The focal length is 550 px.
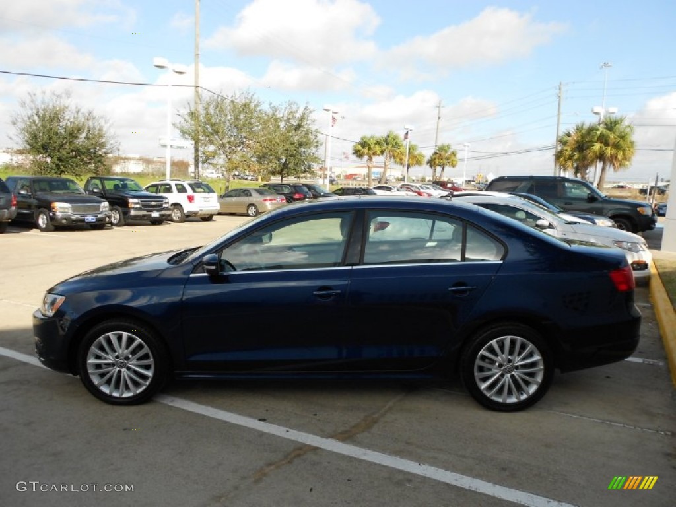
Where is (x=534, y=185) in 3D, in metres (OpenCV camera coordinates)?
(5.79, -2.02, 16.27)

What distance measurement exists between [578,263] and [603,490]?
5.42 feet

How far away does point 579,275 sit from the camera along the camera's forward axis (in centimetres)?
413

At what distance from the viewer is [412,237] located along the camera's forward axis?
423 centimetres

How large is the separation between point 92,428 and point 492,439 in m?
2.79

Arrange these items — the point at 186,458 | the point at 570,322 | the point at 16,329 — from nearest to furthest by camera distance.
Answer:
the point at 186,458, the point at 570,322, the point at 16,329

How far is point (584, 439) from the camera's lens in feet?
12.5

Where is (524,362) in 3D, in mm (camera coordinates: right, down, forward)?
(1389, 813, 4105)

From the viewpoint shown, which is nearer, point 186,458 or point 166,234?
point 186,458

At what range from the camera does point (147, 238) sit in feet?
50.4

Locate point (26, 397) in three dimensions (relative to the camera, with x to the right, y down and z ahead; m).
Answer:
(-2.49, 1.15, 4.41)

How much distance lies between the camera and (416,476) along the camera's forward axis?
3289 mm

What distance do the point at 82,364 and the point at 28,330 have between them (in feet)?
8.16

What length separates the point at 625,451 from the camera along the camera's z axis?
365 cm

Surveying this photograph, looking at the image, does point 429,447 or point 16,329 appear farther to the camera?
point 16,329

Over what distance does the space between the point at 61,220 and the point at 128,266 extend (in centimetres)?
1280

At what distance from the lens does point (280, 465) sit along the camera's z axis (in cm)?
341

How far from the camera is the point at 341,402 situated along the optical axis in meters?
4.36

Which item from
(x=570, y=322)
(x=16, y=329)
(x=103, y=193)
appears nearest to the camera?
(x=570, y=322)

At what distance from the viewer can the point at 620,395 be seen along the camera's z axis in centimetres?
466

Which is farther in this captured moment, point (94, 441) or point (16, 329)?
point (16, 329)

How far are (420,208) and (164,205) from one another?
16183 millimetres

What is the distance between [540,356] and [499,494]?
1.30 m
